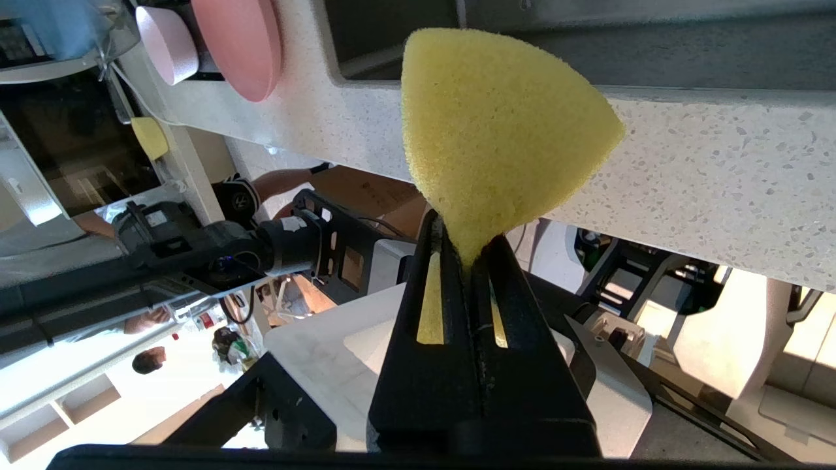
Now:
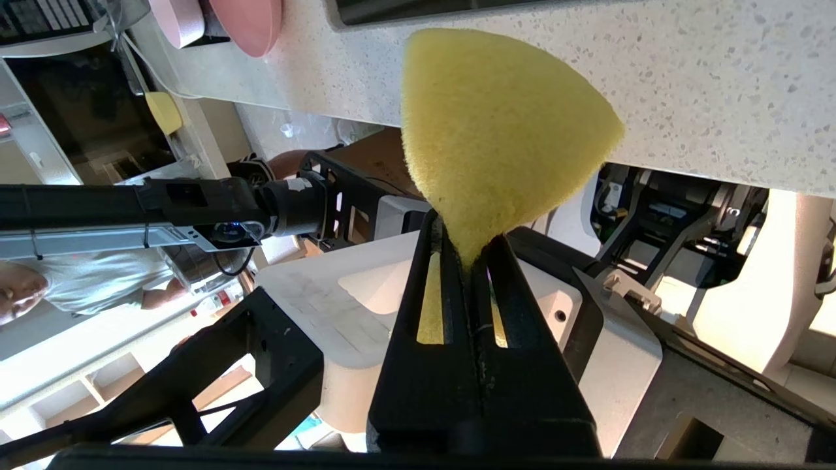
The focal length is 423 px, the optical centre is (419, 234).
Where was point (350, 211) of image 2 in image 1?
[344, 250]
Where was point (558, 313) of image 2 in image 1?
hidden
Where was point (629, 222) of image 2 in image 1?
[613, 251]
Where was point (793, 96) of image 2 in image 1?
[770, 199]
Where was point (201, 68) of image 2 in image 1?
[192, 100]
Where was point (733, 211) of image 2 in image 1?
hidden
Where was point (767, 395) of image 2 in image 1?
[750, 450]
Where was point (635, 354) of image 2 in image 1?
[626, 407]
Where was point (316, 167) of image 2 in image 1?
[310, 205]
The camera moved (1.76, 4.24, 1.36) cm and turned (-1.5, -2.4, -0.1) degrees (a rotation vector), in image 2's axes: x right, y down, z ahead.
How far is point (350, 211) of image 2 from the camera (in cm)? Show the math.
Same point in image 1: (344, 250)
Lens distortion: small
Without the rotation = (344, 250) rotated by (1.5, 2.4, 0.1) degrees = (362, 239)
Parallax in y = 239 − 211 = 28 px
Pixels from centre = 239 − 234 = 5 px
Depth = (focal length × move down − pixels from centre × move ahead) ÷ parallax = (423 × 4.24 − 5 × 1.36) ÷ 28 = (1793.52 − 6.8) ÷ 28 = 1786.72 ÷ 28 = 63.8 cm
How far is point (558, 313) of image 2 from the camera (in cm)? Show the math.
Same point in image 1: hidden, so can't triangulate
Depth ≈ 40.2 cm
